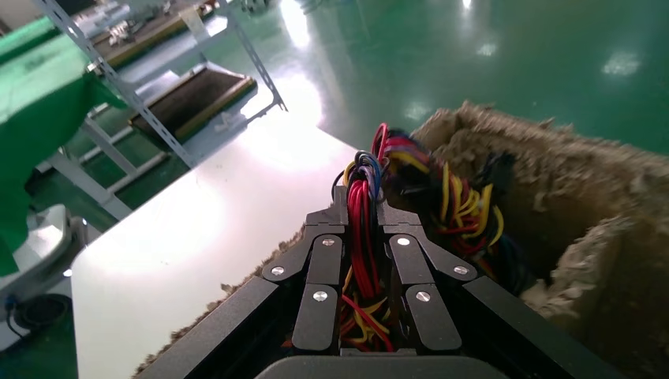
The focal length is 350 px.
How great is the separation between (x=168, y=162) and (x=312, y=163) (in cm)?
193.7

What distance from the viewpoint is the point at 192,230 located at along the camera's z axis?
67.6 cm

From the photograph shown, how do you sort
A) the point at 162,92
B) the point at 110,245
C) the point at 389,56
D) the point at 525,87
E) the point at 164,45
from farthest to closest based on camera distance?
1. the point at 389,56
2. the point at 162,92
3. the point at 525,87
4. the point at 164,45
5. the point at 110,245

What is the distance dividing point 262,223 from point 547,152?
1.683 ft

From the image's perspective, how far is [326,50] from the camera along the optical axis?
2.766 metres

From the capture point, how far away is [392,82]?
6.922 ft

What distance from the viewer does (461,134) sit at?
21.5cm

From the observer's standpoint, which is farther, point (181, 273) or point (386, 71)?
point (386, 71)

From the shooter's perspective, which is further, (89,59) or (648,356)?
(89,59)

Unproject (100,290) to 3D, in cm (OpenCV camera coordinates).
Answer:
(-44.7, 18.5, 64.5)

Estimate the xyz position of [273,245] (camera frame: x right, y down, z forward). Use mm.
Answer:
(-107, 88, 580)

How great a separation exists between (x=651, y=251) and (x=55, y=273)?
1.965m

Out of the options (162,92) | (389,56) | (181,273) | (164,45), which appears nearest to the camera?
(181,273)

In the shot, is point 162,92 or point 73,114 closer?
point 73,114

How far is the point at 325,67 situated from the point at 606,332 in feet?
8.421

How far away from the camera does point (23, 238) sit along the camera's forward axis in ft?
3.753

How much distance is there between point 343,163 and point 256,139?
10.63 inches

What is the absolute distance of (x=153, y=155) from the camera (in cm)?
245.7

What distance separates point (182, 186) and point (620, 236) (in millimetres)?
795

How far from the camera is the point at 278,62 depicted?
294.1cm

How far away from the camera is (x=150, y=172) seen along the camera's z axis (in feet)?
7.536

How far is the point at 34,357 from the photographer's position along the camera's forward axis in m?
1.544

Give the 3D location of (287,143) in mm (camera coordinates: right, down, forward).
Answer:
(-110, -111, 767)
